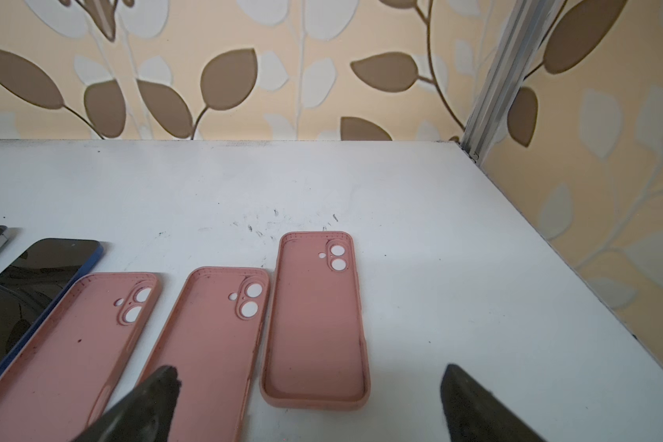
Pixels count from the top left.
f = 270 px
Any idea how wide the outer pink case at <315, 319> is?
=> 7.4 centimetres.
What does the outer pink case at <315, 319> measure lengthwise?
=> 15.3 centimetres.
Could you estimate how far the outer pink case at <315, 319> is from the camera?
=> 21.2 centimetres.
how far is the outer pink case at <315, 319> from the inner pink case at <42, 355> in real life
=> 20.3 centimetres.
